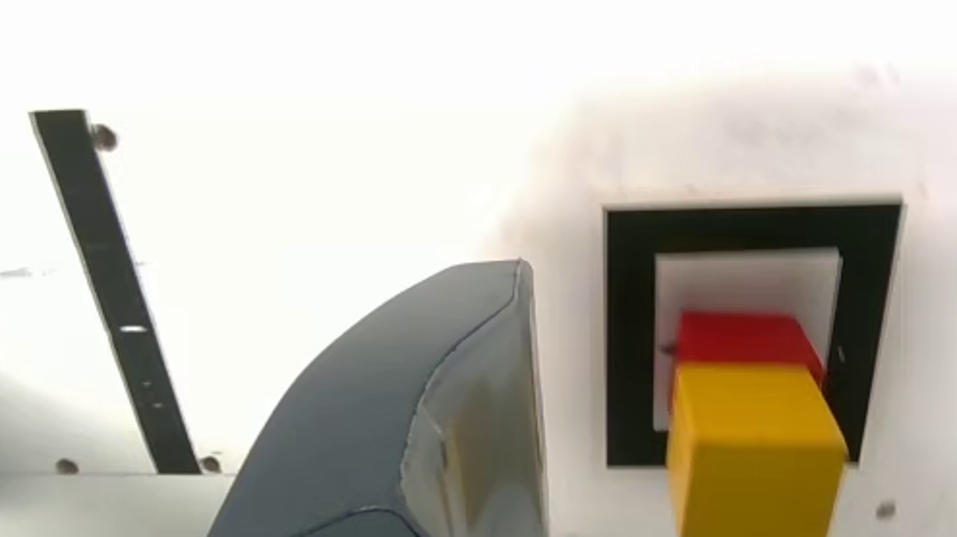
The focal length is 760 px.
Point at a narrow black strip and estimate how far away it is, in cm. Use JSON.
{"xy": [60, 130], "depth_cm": 25.2}
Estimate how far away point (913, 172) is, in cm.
24.0
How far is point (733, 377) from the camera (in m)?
0.232
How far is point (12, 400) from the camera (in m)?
0.304
